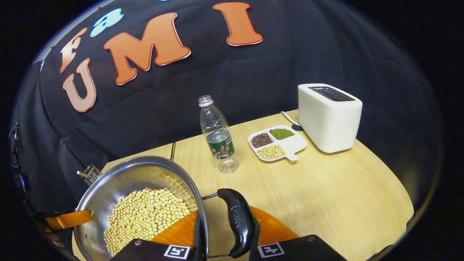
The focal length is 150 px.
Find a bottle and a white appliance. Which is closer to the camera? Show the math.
Bottle: at (213, 123), depth ≈ 31.0 cm
White appliance: at (331, 108), depth ≈ 24.9 cm
Comparison: 24.9 < 31.0
Answer: white appliance
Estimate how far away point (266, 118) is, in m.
0.567
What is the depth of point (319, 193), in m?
0.246
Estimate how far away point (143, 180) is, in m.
0.225
